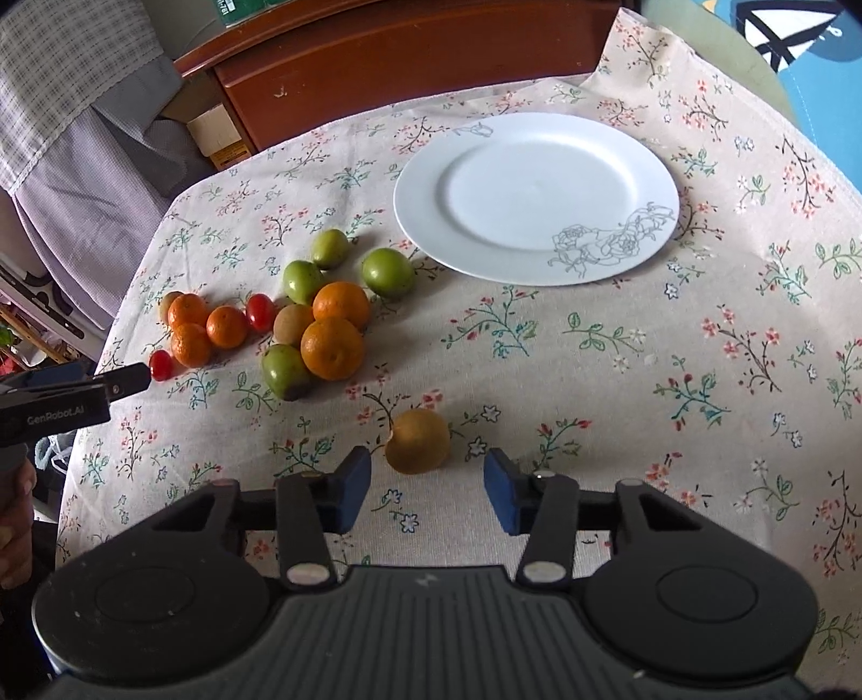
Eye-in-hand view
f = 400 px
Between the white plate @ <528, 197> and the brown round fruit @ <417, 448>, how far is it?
Looks like 19.3 centimeters.
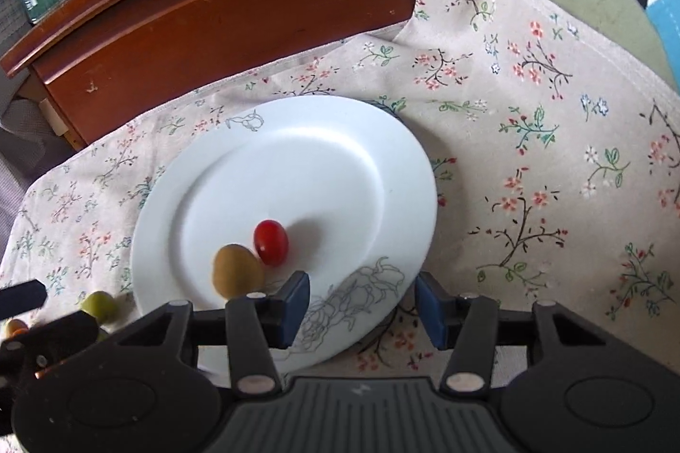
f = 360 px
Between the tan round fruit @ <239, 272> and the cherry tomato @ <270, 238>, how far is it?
Looks like 2.6 centimeters.
